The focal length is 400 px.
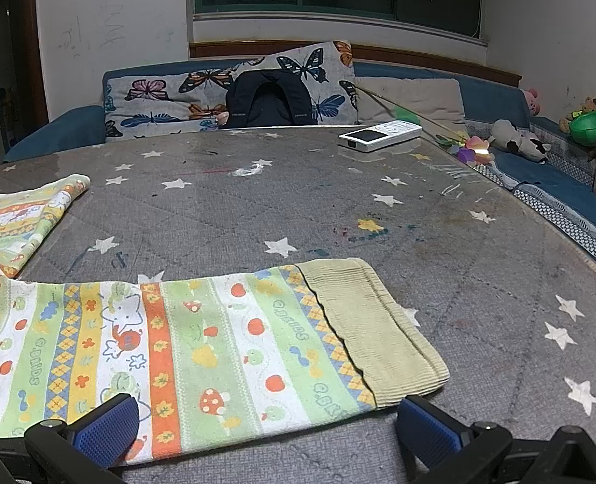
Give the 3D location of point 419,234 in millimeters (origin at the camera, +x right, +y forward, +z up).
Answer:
(84, 268, 7)

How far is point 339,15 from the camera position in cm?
208.9

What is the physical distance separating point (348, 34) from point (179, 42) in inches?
38.75

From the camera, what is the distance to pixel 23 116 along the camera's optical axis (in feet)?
9.20

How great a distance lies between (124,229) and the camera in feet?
0.87

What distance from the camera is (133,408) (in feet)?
0.39

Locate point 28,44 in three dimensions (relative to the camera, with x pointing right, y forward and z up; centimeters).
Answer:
(-129.1, 148.2, 106.2)

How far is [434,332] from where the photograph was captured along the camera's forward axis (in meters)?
0.18

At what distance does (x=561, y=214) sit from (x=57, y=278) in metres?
1.34

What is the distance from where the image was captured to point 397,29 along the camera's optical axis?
2.16 meters

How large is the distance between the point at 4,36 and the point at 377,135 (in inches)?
158.47

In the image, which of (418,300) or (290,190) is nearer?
(418,300)

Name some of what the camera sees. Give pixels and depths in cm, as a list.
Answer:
- star-patterned table [455,265]: 23.3 cm
- ribbed cuff [369,330]: 16.9 cm

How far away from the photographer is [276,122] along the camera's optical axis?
1.36 m

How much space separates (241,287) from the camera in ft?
0.64

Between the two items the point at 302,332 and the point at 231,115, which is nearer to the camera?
the point at 302,332

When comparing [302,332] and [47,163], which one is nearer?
[302,332]

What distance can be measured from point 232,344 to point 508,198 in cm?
31.1
